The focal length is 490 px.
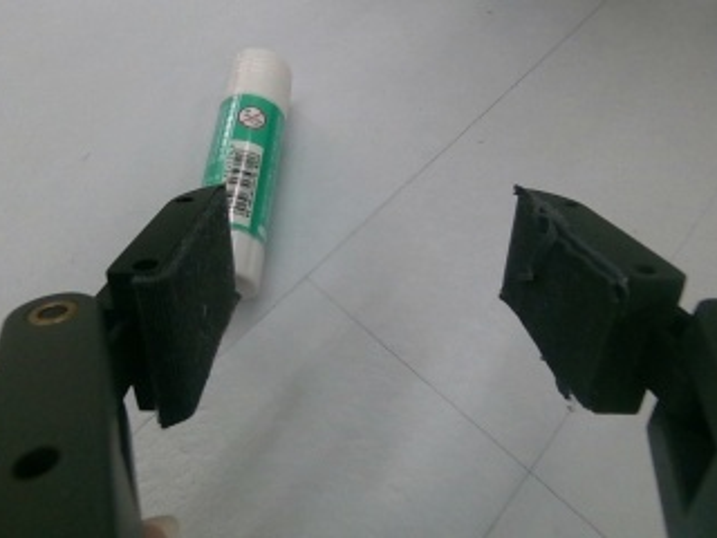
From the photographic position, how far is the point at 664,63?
23.2 centimetres

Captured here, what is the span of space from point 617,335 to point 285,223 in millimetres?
124

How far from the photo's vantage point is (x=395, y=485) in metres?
0.139

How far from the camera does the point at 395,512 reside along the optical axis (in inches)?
5.35

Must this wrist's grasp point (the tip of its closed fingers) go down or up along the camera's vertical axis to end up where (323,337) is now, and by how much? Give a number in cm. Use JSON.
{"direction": "down", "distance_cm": 2.7}

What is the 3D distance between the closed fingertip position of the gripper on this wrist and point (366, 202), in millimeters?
79

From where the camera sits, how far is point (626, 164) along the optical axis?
0.661 feet

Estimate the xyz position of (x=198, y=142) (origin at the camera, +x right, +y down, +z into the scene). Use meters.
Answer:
(-0.065, -0.051, 0.193)

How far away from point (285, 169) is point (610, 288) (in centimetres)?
13.8

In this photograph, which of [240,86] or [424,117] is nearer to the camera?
[240,86]

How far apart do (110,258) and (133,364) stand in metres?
0.102

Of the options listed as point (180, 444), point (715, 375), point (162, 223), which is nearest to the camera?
point (715, 375)

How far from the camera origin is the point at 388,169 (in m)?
0.193

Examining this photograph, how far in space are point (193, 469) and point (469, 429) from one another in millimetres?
82

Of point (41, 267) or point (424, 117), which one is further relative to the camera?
point (424, 117)

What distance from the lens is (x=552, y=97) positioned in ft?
0.713

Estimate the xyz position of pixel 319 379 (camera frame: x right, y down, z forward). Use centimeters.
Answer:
(-1.2, 3.5, 15.2)

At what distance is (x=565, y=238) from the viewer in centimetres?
8.9

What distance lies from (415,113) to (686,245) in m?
0.116

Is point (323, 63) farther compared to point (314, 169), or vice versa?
point (323, 63)

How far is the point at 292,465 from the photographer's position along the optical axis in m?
0.140

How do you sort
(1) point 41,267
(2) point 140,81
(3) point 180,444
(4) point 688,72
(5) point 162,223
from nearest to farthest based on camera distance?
(5) point 162,223, (3) point 180,444, (1) point 41,267, (2) point 140,81, (4) point 688,72

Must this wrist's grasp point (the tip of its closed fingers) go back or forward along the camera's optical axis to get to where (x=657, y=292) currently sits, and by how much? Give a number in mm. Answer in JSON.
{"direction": "back", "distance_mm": 32}

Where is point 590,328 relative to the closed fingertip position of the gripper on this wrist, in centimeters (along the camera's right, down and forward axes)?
(3.8, 1.4, -2.5)

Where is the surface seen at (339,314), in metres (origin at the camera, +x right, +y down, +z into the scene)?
(-0.007, 0.015, 0.163)

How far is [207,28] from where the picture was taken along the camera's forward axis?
22.6 centimetres

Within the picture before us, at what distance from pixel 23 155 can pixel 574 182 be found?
218 mm
